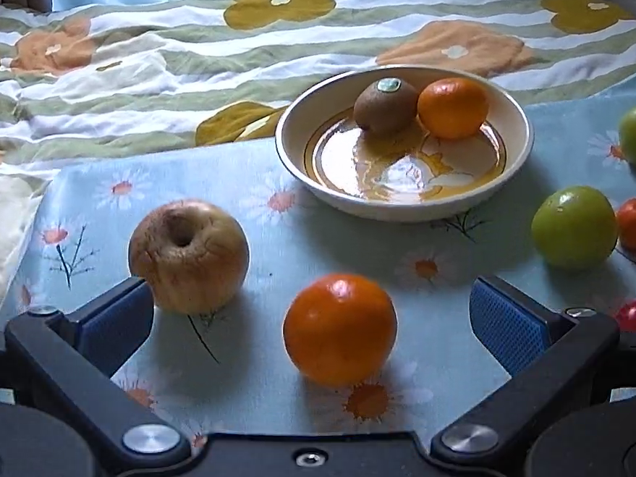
Q: If you sort the wrinkled yellow-brown apple at (187,255) and the large round orange at (339,328) by x ascending, which is at index 0, the large round orange at (339,328) or the wrinkled yellow-brown apple at (187,255)?
A: the wrinkled yellow-brown apple
Q: To crop the wrinkled yellow-brown apple at (187,255) out of this picture while leaving the large round orange at (339,328) in, which edge, right or left, should the crop come from?
A: left
